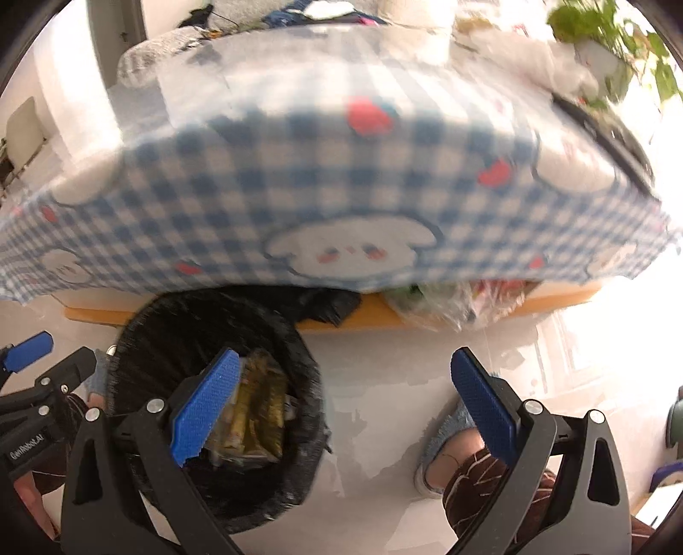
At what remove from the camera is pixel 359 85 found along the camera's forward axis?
12.2 centimetres

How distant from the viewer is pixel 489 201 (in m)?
0.156

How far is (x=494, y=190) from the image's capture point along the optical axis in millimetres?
146

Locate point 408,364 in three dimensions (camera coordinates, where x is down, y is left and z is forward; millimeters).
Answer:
(173, -122, 500)

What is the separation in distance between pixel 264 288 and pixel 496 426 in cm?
26.3

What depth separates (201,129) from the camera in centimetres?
10.3

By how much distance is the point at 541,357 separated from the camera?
49.8 cm

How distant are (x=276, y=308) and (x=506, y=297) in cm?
33.1

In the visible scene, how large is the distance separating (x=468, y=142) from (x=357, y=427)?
0.479 metres

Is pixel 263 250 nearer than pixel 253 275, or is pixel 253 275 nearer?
pixel 263 250

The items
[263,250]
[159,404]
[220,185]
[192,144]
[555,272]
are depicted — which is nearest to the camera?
[159,404]

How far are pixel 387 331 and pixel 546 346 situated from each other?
425 millimetres

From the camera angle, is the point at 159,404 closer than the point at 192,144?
Yes

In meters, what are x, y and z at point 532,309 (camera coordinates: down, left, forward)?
(0.057, -0.336, 0.394)

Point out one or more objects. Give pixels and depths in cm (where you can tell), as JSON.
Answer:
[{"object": "bin", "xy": [170, 325], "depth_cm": 28.5}, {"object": "wrapper", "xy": [261, 405]}]

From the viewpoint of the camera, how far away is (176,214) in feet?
0.487

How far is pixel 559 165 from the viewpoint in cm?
12.2

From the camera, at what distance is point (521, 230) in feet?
0.597
